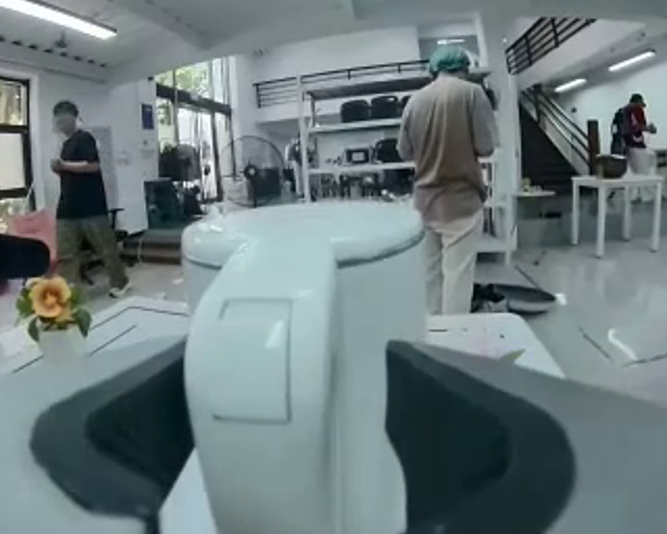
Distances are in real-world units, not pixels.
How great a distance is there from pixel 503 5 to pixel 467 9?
1.295 ft

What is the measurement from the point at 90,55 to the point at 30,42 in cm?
86.3

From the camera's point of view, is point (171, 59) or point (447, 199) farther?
point (171, 59)

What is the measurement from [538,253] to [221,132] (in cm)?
531.2

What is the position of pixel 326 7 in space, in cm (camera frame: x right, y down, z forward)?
(-2.5, -276.7, 265.5)

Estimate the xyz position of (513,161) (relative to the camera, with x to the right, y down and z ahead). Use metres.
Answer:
(1.873, -0.994, 2.893)

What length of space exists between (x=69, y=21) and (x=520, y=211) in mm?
4637

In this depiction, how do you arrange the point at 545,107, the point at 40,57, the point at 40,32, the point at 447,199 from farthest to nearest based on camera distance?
the point at 545,107 → the point at 40,57 → the point at 40,32 → the point at 447,199

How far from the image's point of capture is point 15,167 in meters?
2.699

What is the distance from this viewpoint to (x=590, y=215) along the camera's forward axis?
3.263m

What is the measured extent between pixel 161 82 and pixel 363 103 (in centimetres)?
365.9

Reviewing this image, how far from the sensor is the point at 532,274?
256.1 cm

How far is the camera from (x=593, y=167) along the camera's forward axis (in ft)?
12.998

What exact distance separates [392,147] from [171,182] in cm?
356.5

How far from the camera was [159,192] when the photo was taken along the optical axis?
4411 millimetres

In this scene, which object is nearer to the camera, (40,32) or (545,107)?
(40,32)

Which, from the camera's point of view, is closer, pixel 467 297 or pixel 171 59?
pixel 467 297

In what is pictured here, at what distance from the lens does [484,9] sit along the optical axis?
2.437 metres

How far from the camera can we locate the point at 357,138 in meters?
3.111

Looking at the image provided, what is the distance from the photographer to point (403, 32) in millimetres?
4944

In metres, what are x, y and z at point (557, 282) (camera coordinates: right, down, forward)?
(1.801, 0.197, 2.336)

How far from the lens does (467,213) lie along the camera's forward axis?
1.383 m

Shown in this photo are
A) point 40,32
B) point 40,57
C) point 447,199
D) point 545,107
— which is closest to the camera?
point 447,199
